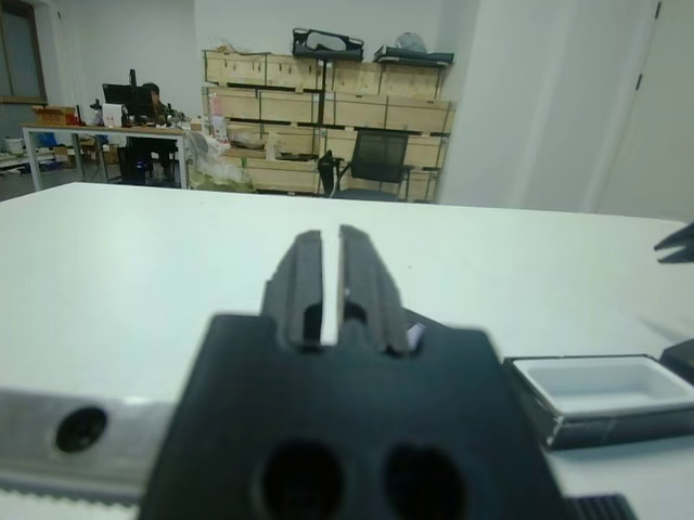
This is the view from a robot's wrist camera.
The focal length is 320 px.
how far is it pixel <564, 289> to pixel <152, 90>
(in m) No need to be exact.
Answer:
3.8
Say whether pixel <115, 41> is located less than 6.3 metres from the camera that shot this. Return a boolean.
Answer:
True
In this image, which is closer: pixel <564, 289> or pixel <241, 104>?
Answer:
pixel <564, 289>
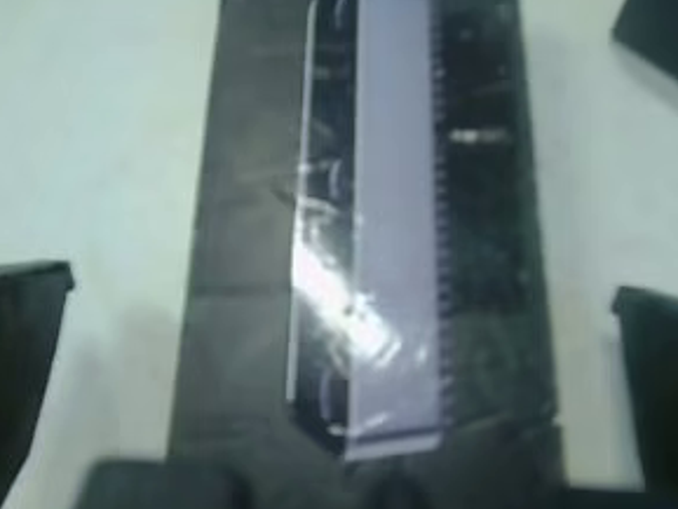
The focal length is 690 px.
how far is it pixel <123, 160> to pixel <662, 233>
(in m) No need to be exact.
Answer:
0.1
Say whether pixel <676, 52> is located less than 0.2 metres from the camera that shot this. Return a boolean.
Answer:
True
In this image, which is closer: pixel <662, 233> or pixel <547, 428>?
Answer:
pixel <547, 428>
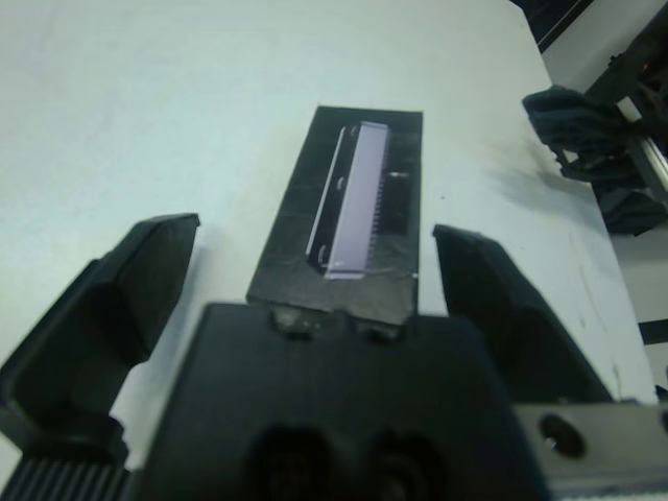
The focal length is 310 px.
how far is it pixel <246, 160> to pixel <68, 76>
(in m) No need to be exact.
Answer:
0.1
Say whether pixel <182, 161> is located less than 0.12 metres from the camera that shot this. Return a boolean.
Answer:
False
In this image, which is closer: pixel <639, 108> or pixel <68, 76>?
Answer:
pixel <68, 76>
